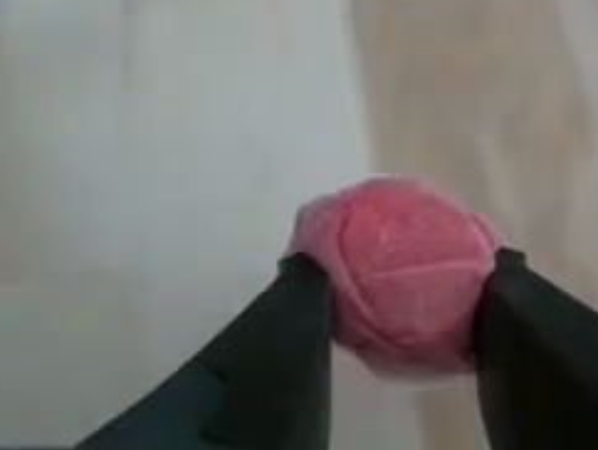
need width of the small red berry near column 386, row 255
25 millimetres
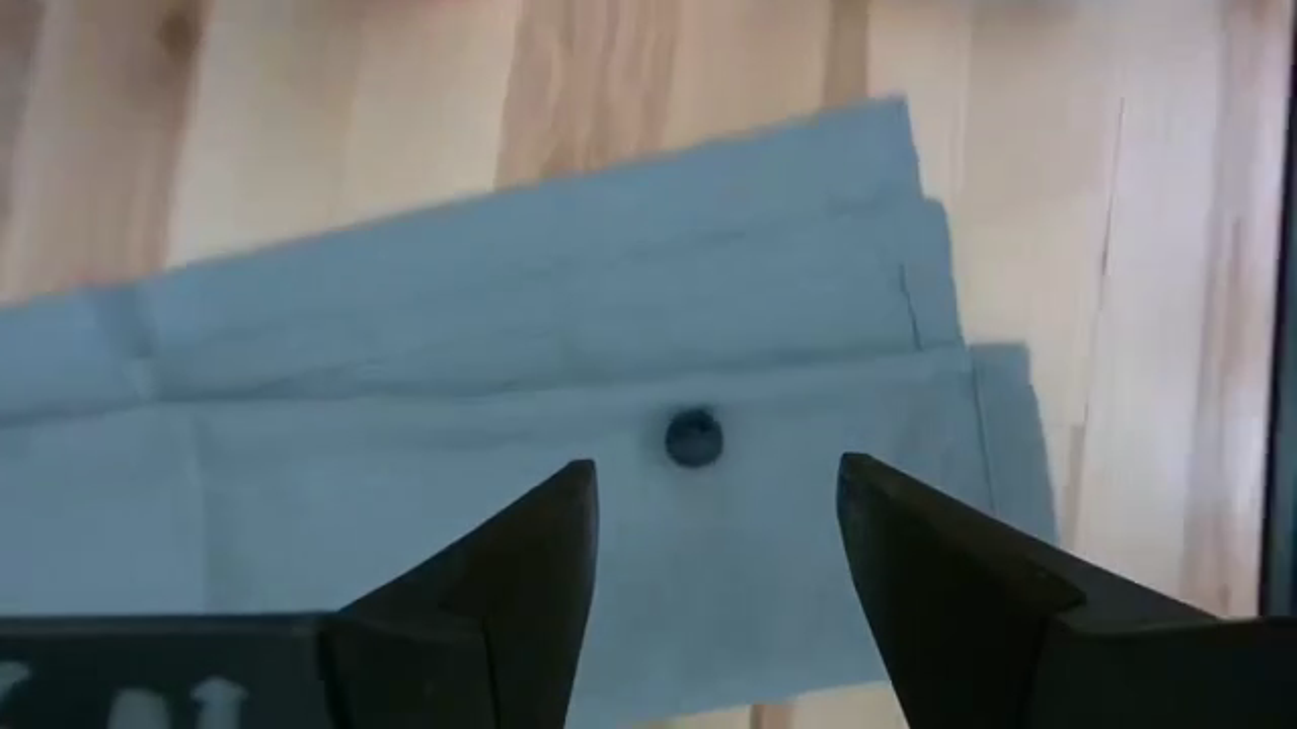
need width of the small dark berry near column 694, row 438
15 millimetres
